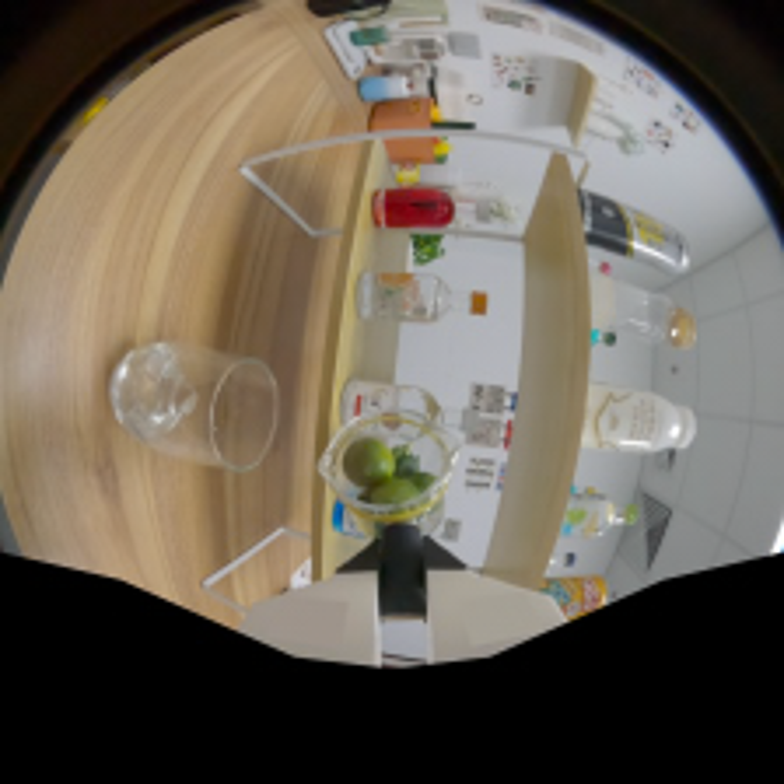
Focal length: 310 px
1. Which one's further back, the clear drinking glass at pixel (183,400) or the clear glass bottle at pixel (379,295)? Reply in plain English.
Between the clear drinking glass at pixel (183,400) and the clear glass bottle at pixel (379,295), the greater distance from the camera belongs to the clear glass bottle.
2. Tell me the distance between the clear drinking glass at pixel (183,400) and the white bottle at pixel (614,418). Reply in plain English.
As the crow flies, the clear drinking glass at pixel (183,400) to the white bottle at pixel (614,418) is 10.6 in.
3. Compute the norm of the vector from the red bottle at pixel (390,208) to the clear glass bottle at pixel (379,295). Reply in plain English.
The distance from the red bottle at pixel (390,208) to the clear glass bottle at pixel (379,295) is 3.3 in.
